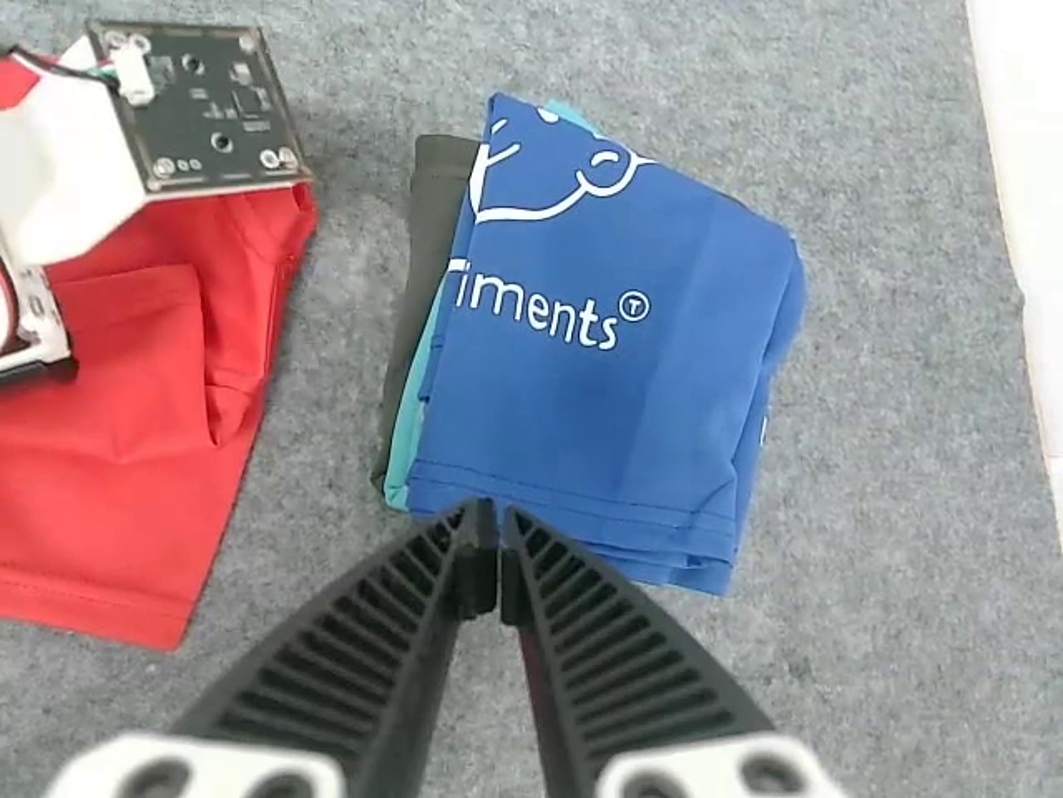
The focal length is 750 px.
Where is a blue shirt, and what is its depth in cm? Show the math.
Location: (615, 349)
Edge pixels: (434, 297), (767, 395)
Size in the image = sqrt((767 - 434)^2 + (395 - 297)^2) = 347 px
True size ≈ 14.0 cm
Depth = focal length * true size / size in the image = 750 * 14.0 / 347 = 30.3 cm
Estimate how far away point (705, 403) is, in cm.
29.5
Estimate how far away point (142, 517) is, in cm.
27.4
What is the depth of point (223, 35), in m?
0.174
